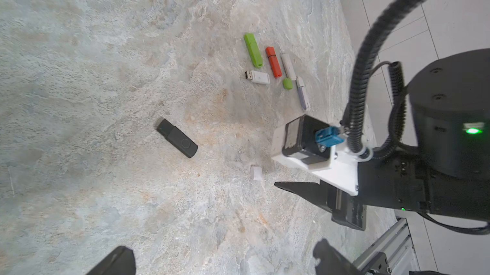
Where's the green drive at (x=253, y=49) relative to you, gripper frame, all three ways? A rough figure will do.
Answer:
0.05 meters to the right / 0.04 meters up / 0.32 meters forward
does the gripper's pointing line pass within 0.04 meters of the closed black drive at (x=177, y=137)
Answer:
no
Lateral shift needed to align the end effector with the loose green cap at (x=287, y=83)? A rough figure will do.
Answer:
0.12 meters to the right
